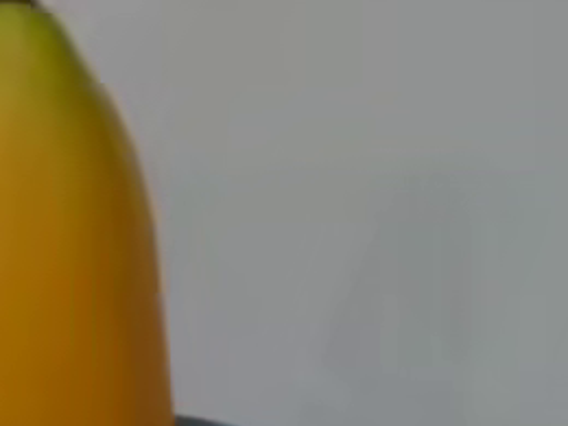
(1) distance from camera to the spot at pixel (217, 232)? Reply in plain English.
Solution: The distance from the camera to the spot at pixel (217, 232) is 36.5 cm.
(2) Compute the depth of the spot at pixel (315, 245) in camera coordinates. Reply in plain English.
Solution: The spot at pixel (315, 245) is at a depth of 35.3 cm.
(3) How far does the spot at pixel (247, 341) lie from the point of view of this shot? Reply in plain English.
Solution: The spot at pixel (247, 341) lies at roughly 33.7 cm from the camera.
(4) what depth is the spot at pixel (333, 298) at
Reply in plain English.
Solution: The spot at pixel (333, 298) lies at roughly 34.0 cm from the camera.
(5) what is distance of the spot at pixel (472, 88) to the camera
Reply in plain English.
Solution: The camera is separated from the spot at pixel (472, 88) by 37.7 cm.
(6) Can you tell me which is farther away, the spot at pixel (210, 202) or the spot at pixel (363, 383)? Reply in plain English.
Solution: Of the spot at pixel (210, 202) and the spot at pixel (363, 383), the one farther from the camera is the spot at pixel (210, 202).
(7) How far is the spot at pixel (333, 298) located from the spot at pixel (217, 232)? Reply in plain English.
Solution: Between the spot at pixel (333, 298) and the spot at pixel (217, 232), the distance is 4.3 cm.
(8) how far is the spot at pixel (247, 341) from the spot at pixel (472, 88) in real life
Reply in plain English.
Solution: The actual distance between the spot at pixel (472, 88) and the spot at pixel (247, 341) is close to 10.1 cm.
